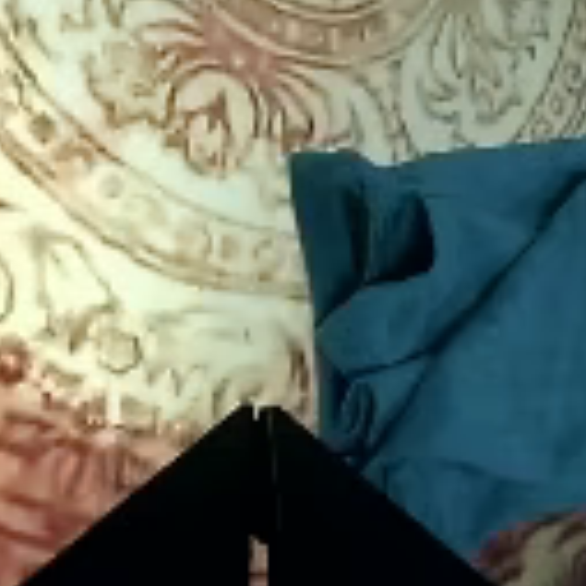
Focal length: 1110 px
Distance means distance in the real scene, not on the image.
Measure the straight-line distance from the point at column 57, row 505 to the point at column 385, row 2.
Approx. 11.5 in.

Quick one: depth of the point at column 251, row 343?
Approx. 20.6 in.

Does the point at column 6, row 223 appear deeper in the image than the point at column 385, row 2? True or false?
False.

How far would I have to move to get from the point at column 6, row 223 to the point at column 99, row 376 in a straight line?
Approx. 3.1 in.

